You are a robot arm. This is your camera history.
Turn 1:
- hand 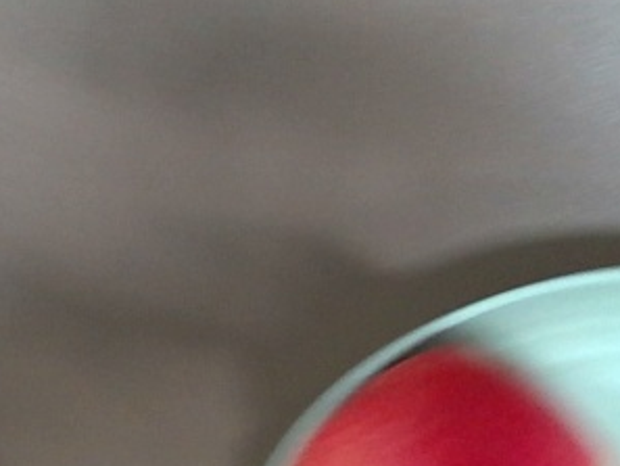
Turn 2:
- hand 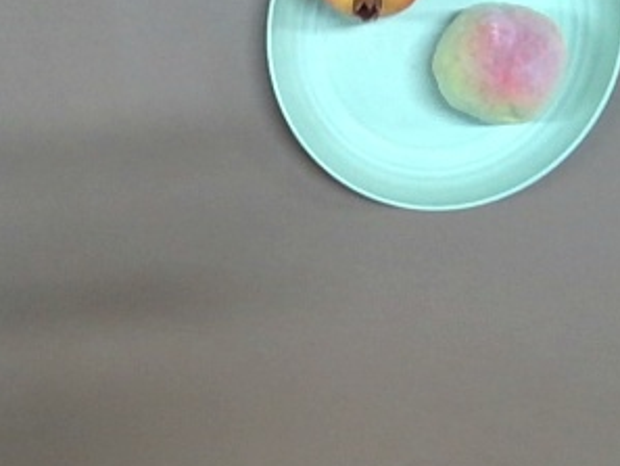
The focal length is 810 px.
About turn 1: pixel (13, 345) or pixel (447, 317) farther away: Pixel (13, 345).
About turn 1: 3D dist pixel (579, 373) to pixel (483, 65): 8.4cm.
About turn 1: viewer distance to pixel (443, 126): 21.8cm.
